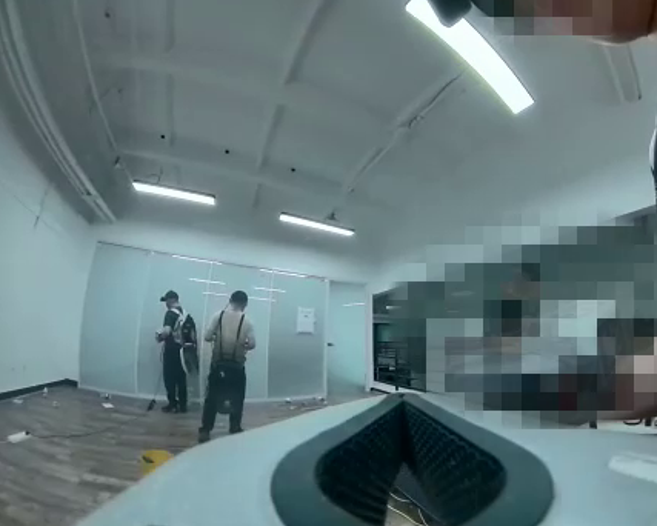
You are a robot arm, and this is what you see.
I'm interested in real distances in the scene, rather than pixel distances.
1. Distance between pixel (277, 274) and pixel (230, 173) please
1.96 metres
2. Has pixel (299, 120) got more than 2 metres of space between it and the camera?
yes
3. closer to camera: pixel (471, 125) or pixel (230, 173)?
pixel (471, 125)
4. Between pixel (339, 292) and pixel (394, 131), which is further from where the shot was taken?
pixel (339, 292)
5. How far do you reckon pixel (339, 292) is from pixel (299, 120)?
3.24 metres
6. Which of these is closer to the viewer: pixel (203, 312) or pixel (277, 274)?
pixel (203, 312)
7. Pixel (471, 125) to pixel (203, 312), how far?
4.94 metres
